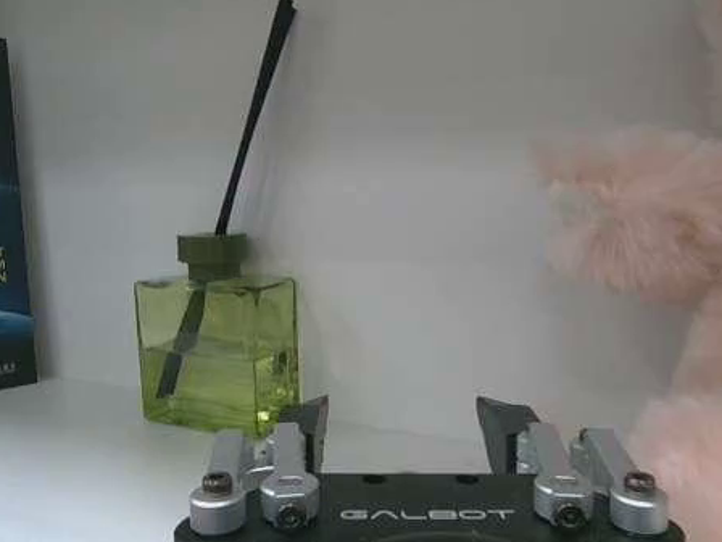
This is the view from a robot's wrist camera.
(1) Is pixel (461,244) less than 0.5 m out from the lens? Return a boolean.
Solution: true
(2) Give the pixel coordinates of the diffuser bottle.
Solution: (216,350)
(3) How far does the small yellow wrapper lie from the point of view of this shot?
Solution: The camera can't see the small yellow wrapper from here.
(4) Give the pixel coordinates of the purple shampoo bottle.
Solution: I can't tell, because I don't see any purple shampoo bottle.
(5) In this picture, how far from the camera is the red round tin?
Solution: The camera can't see the red round tin from here.
